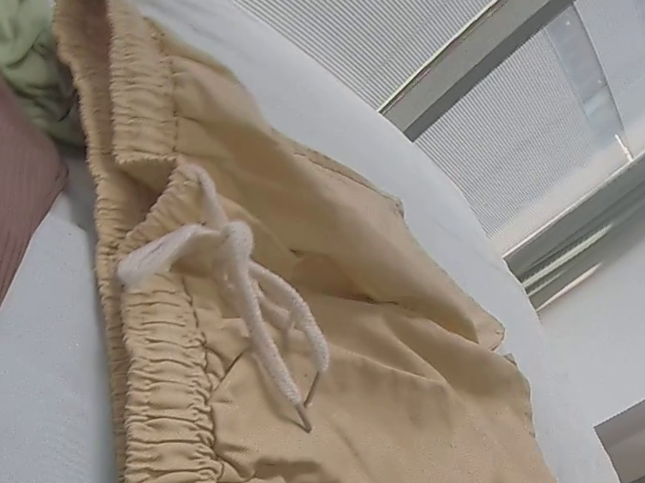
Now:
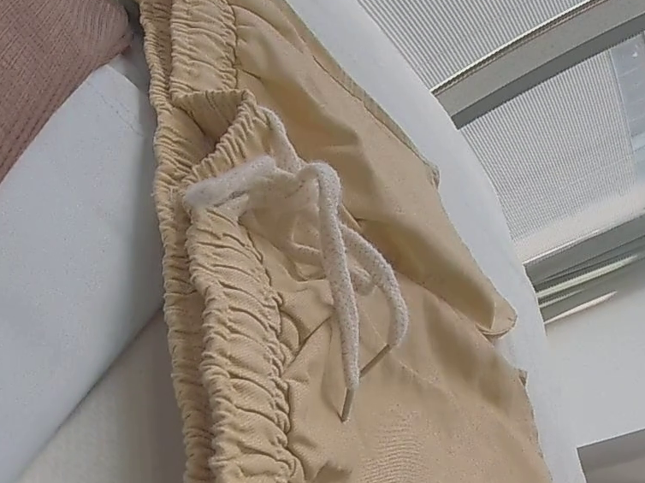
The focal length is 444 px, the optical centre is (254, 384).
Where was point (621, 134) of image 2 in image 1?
[573, 105]
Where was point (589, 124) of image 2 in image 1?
[540, 106]
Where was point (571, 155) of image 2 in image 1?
[529, 139]
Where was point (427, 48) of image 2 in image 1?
[367, 68]
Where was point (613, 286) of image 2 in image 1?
[598, 258]
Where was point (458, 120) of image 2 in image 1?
[412, 133]
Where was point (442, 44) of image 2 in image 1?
[382, 60]
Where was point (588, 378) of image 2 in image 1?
[592, 353]
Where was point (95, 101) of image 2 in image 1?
[43, 263]
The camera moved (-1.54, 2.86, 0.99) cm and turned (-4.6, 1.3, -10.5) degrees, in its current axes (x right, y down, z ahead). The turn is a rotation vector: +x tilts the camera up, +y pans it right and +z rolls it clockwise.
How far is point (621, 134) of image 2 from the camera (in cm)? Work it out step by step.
Same point in image 1: (573, 105)
Lens distortion: too large to triangulate
Depth: about 122.4 cm
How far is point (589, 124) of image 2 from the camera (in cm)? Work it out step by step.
Same point in image 1: (540, 106)
Lens distortion: too large to triangulate
Depth: about 121.0 cm
